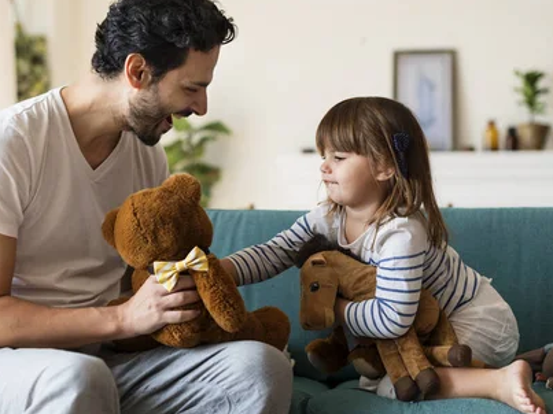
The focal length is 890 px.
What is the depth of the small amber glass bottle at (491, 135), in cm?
632.0
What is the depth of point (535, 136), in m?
6.211
